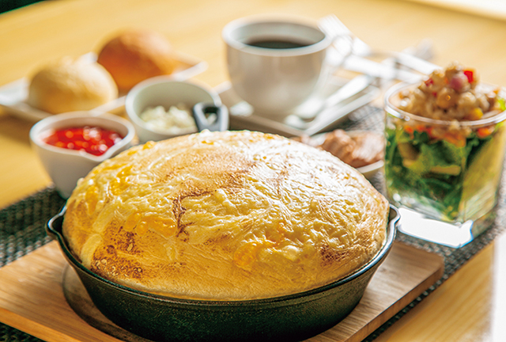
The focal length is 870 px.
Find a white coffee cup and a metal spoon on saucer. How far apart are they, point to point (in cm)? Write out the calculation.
White coffee cup: at (276, 62), depth ≈ 66.2 cm
Metal spoon on saucer: at (334, 98), depth ≈ 72.2 cm
Gap in the image plane ≈ 5.5 cm
Depth gap = 72.2 - 66.2 = 6.0 cm
Straight-line distance = sqrt(gap in the image plane^2 + depth gap^2) = sqrt(5.5^2 + 6.0^2) = 8.1 cm
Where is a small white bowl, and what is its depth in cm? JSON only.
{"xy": [76, 159], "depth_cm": 57.8}
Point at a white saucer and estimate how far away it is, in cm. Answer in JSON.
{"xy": [288, 123], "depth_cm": 68.9}
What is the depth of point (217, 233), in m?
0.454
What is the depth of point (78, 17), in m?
0.914
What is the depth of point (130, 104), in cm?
65.0
